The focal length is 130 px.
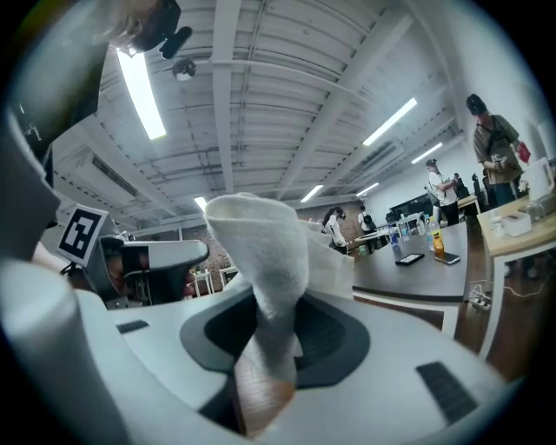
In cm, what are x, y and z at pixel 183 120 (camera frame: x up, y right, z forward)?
(142.1, -132.4, 135.5)

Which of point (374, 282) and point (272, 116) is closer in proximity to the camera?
point (374, 282)

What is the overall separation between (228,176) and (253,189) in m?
1.544

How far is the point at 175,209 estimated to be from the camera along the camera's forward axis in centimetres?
342.6

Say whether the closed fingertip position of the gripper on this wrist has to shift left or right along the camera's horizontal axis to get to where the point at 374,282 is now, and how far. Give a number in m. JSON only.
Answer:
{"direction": "right", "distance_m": 0.499}

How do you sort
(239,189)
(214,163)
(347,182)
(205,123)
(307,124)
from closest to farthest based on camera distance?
(205,123) → (307,124) → (214,163) → (239,189) → (347,182)

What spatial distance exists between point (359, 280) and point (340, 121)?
276.7 cm

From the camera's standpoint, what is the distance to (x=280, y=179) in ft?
12.555

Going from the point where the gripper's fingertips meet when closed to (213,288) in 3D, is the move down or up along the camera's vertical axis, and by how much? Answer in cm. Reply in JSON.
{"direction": "down", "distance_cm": 212.9}

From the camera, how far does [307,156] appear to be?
8.257 ft

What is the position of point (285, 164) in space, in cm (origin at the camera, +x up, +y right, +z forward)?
(140.4, 21.0, 315.3)

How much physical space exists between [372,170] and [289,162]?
9.379ft

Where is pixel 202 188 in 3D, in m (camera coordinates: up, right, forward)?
(0.856, -1.970, 3.166)

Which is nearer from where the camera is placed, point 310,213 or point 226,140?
point 226,140

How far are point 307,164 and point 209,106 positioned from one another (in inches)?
105.11

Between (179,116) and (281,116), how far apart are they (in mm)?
1522

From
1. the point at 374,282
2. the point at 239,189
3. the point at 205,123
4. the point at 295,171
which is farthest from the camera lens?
the point at 239,189

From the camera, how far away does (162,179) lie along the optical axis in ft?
7.460

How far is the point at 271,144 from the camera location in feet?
7.796

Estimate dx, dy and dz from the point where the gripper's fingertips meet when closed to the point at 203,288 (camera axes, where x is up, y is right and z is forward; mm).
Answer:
(-2122, -2344, 3512)

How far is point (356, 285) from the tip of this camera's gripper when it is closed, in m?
0.697

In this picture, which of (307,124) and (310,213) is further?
(310,213)

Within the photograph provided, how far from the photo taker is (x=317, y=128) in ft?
6.404

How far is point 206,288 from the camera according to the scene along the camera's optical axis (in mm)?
3638

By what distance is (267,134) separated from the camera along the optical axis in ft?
6.870

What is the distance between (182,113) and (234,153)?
1202 mm

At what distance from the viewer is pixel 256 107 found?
1540 mm
